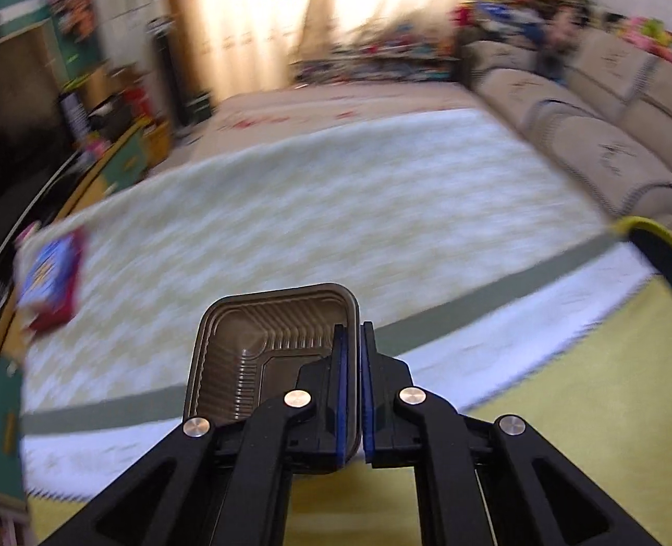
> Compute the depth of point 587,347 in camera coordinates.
17.0cm
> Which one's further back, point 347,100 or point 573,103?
point 347,100
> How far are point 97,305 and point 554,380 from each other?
34.6cm
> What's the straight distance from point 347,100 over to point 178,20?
153.9cm
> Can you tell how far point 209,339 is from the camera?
14.2cm
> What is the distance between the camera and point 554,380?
16.1cm
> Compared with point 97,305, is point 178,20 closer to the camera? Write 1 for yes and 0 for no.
0
